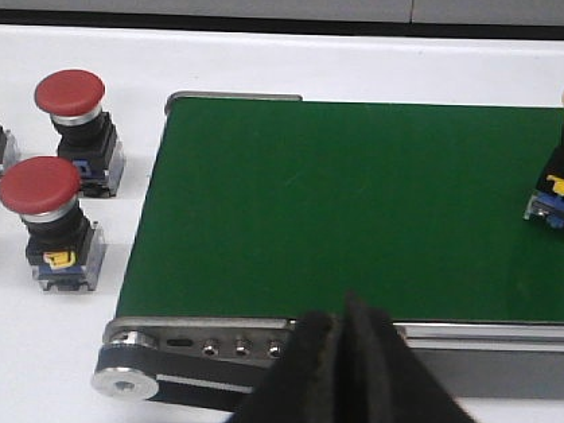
Q1. When you look at this picture and think about how far things are from the camera, which would you say is nearer, the surface at (34, 35) or the surface at (413, 138)?
A1. The surface at (413, 138)

Q2. How far is the surface at (97, 146) from where the picture was taken (inches)?
A2. 16.2 inches

Q3. how far is it the surface at (51, 4) to the surface at (97, 146)
I need it in inches.
A3. 8.2 inches

Q4. What depth does the camera see the surface at (51, 4) at (inches)?
A4. 21.9 inches

Q5. Tell me the distance from the camera to the surface at (529, 310). I need it in inches.
A5. 11.4 inches

Q6. Estimate depth: the surface at (277, 415). I need it in inches.
A6. 3.2 inches

Q7. Based on this photo, what's the distance between the surface at (404, 356) and the surface at (529, 310) (inches)?
A7. 8.4 inches

Q8. Roughly how far is the surface at (277, 415) from the surface at (34, 35) in the actual scene (inches)?
A8. 21.1 inches

